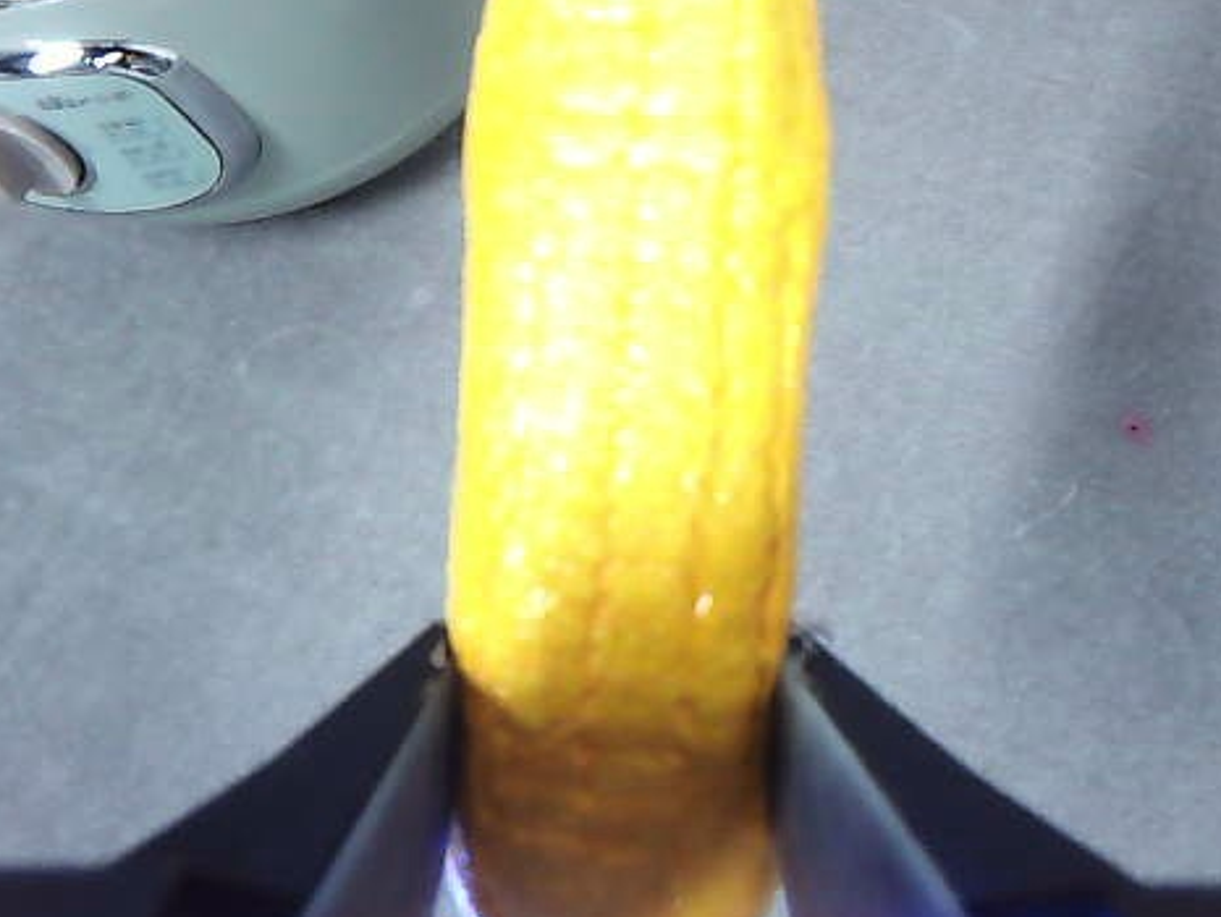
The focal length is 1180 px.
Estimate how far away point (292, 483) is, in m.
0.38
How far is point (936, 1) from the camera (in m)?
0.40
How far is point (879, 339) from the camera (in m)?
0.37
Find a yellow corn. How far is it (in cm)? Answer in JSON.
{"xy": [635, 326], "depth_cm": 10.7}
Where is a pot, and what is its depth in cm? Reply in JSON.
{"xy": [113, 37], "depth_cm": 29.8}
